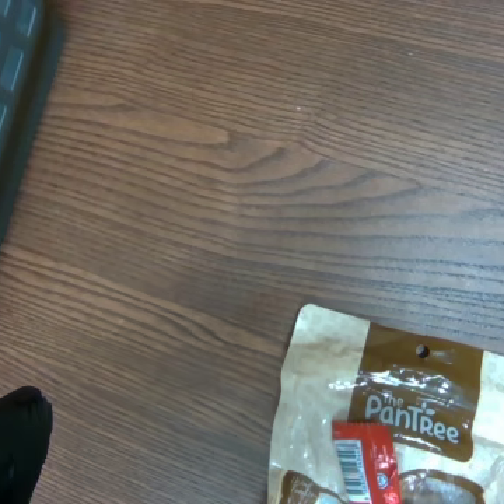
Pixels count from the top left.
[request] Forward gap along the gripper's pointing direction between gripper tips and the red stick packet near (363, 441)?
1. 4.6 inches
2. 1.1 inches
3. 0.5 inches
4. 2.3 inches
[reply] 1.
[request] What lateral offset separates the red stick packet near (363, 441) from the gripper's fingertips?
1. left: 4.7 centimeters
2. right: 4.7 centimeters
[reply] 2.
